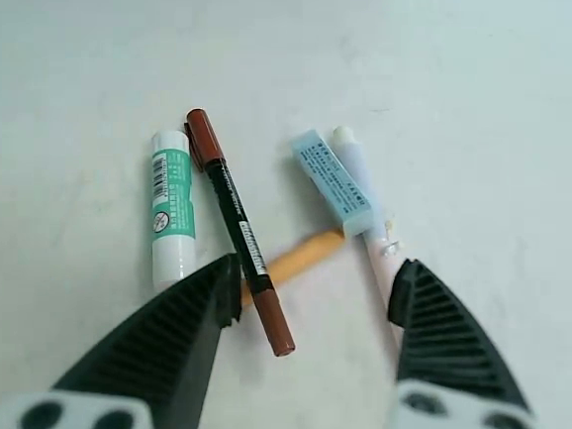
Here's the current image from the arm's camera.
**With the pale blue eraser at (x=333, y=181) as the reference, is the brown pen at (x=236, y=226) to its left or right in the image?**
left

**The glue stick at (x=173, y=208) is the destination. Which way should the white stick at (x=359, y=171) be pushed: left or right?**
left

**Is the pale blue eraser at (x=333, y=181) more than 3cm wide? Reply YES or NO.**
NO.

